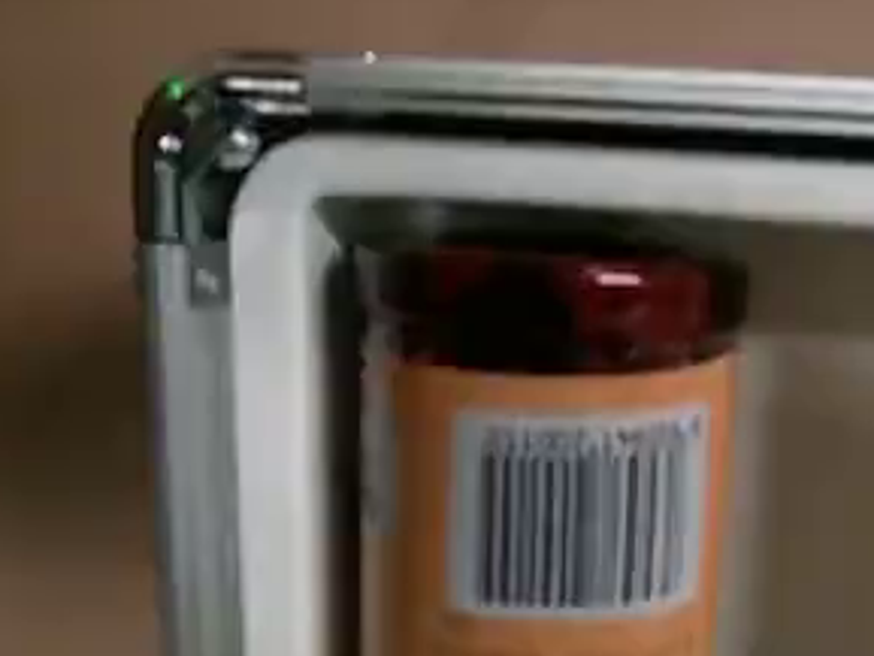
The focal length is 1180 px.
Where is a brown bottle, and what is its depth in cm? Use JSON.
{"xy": [545, 364], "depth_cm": 11.9}
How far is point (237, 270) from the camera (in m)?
0.12
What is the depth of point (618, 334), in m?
0.12
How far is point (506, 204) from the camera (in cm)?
12.5
